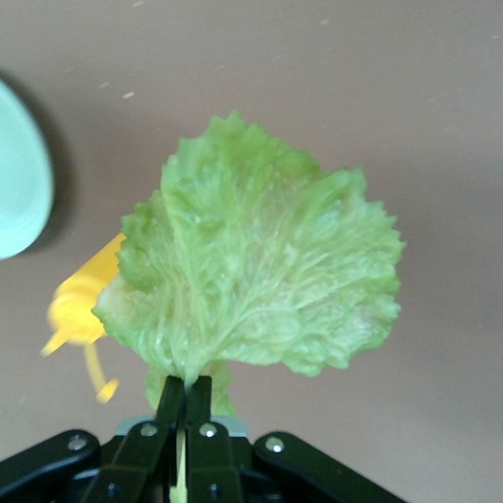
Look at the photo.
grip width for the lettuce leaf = 10.5 centimetres
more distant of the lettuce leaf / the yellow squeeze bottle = the yellow squeeze bottle
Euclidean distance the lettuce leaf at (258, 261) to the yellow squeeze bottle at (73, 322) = 22.2 centimetres
